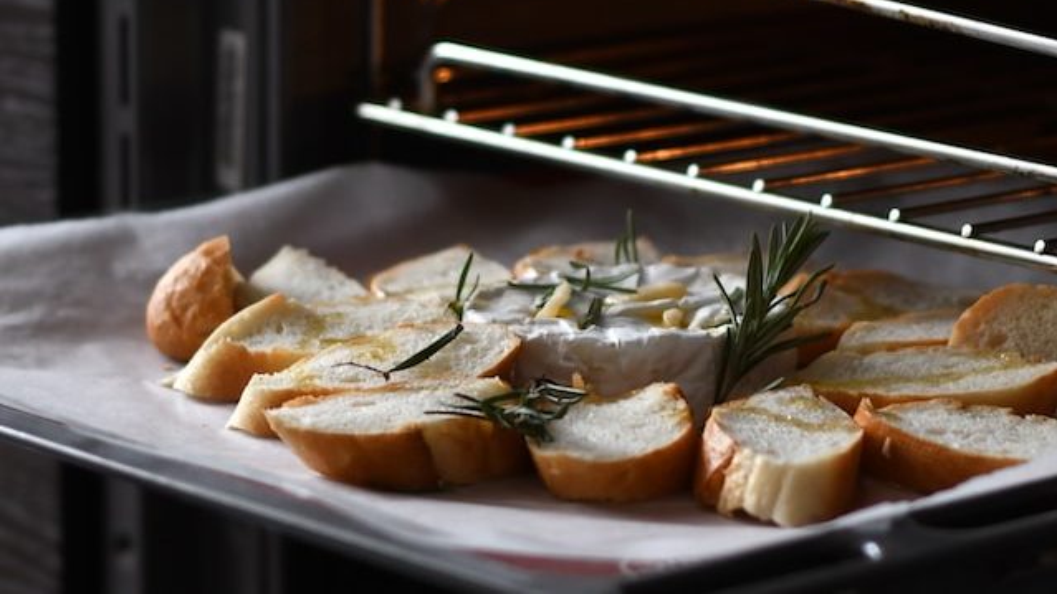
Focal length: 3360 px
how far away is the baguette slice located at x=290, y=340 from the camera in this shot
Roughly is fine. 113 cm
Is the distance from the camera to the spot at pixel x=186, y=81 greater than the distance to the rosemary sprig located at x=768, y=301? yes
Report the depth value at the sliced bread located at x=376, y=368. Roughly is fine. 109 cm
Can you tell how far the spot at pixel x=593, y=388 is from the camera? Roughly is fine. 108 cm
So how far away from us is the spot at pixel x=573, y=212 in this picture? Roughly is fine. 135 cm
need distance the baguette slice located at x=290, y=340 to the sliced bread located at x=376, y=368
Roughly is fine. 6 cm
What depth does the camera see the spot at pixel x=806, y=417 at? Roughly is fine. 104 cm
